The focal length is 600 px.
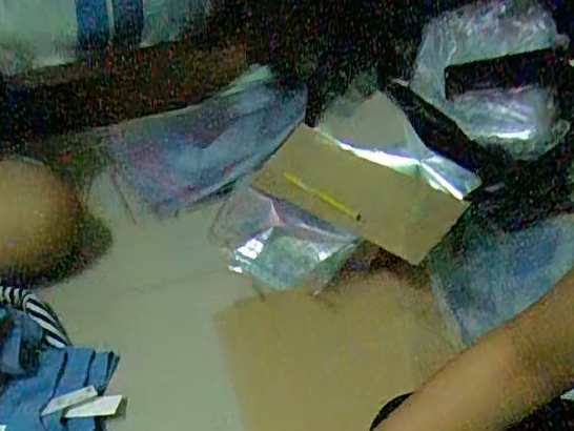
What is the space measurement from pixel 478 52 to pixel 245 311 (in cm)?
43.4

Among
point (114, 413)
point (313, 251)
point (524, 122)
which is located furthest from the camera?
point (524, 122)

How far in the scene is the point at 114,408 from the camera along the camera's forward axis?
2.107 ft

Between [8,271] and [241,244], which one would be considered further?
[8,271]

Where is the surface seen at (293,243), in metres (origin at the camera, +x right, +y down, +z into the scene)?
(0.008, 0.033, 0.709)

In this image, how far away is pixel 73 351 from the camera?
0.691 metres

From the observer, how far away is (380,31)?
70.3 centimetres

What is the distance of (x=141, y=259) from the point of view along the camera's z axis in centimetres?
82.8

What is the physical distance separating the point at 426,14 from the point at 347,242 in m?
0.299

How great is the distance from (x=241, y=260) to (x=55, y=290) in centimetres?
28.4

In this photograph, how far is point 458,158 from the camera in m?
0.770

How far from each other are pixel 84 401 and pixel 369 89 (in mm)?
496

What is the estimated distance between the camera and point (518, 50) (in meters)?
0.761

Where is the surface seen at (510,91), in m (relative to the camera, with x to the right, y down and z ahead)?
(0.289, -0.160, 0.776)

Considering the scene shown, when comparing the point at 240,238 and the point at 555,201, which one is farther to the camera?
the point at 555,201

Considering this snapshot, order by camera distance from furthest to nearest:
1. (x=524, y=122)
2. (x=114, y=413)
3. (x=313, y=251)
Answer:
(x=524, y=122), (x=313, y=251), (x=114, y=413)

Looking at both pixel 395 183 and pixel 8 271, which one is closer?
pixel 395 183

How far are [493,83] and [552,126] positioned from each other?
0.358ft

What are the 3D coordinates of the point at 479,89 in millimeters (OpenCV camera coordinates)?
(244, -159, 761)

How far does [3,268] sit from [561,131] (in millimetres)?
793

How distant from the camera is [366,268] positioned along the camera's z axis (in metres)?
0.733

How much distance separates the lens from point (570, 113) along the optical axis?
2.639 feet

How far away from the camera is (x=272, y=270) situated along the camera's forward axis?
0.711 metres
